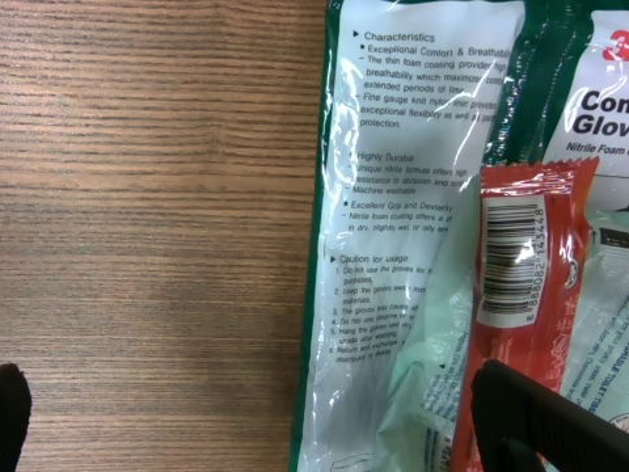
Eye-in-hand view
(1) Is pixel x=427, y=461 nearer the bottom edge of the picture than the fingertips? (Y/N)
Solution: Y.
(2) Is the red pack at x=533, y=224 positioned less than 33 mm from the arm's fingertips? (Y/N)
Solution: N.
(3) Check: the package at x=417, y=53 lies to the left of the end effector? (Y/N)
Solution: N.
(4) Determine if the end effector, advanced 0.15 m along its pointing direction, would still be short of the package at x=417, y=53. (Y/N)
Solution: N.
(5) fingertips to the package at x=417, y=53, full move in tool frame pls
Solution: 49 mm right / 66 mm up / 64 mm forward.
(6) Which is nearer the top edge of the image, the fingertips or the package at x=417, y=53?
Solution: The package at x=417, y=53.
